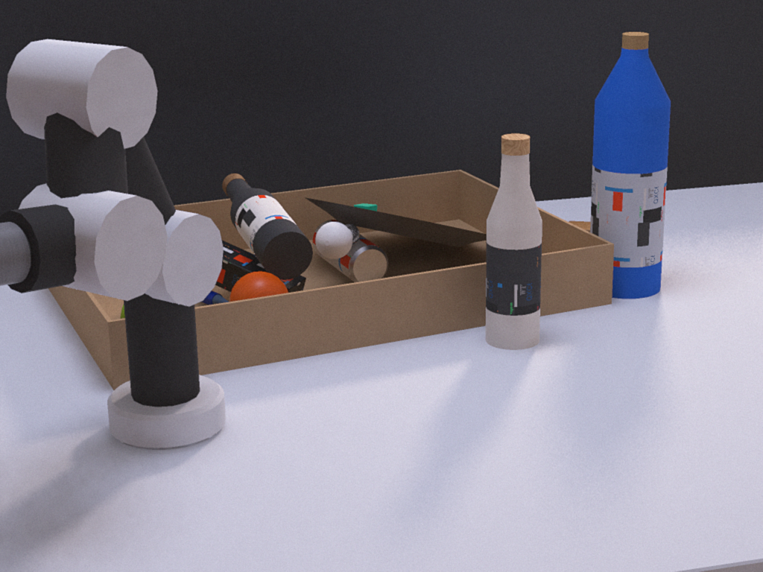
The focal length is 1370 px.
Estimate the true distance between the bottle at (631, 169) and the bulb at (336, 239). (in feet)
about 1.2 ft
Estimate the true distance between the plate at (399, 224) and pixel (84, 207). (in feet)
about 2.1 ft
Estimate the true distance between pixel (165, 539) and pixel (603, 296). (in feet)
about 2.3 ft
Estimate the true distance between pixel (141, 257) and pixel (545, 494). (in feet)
about 1.3 ft
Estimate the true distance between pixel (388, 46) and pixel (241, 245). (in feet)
about 1.6 ft
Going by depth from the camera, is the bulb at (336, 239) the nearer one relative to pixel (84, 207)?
no
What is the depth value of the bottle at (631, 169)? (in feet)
about 5.2 ft
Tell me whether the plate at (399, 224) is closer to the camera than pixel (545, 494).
no
